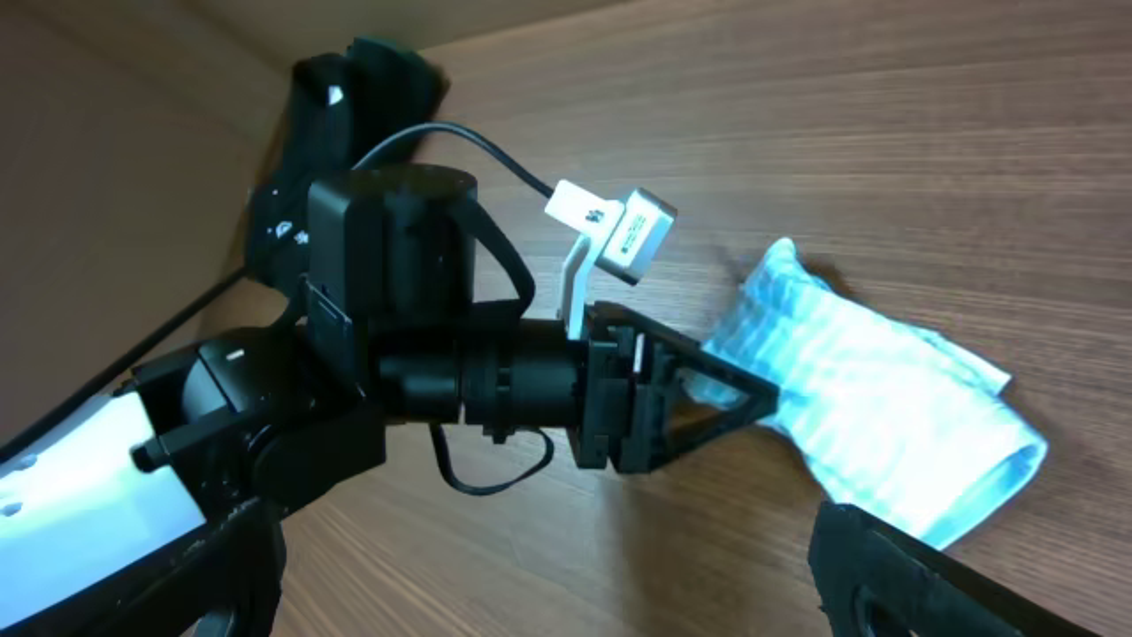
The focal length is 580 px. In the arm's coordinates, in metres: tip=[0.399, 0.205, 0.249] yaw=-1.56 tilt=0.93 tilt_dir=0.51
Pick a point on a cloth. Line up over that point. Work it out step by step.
Cloth: pixel (922, 452)
Where the gripper would land: (827, 530)
Offset right in the picture: about 0.049 m
Offset up in the picture: about 0.034 m
Picture right, in the arm's axes = (cos(yaw), sin(yaw)) = (cos(-1.56), sin(-1.56)) = (0.011, -1.000)
Picture up, in the arm's axes = (-sin(yaw), cos(yaw)) = (1.000, 0.011)
Move = offset right * picture right + offset up * picture up = 0.049 * (0.011, -1.000) + 0.034 * (1.000, 0.011) = (0.035, -0.049) m
Target = tip + move = (0.399, 0.205) + (0.035, -0.049) = (0.434, 0.156) m
Length of the move = sqrt(0.035^2 + (-0.049)^2) = 0.060 m
Already lined up (within 0.02 m)? 0.060 >= 0.02, so no
